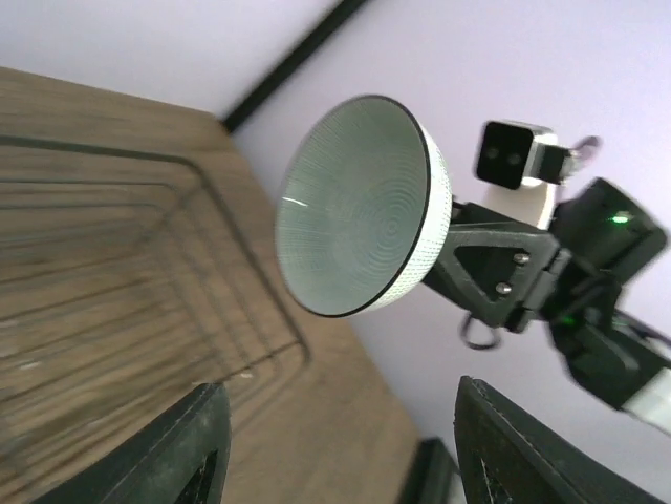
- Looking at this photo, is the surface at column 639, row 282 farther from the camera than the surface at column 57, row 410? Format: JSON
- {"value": true}
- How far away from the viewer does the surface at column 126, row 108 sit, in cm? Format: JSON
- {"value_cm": 56.0}
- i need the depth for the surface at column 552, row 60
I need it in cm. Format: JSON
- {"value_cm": 60.2}
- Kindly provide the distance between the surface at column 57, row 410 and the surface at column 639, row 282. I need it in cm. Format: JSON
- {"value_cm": 72.1}
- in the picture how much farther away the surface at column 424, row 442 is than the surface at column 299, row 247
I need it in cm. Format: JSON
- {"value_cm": 46.2}
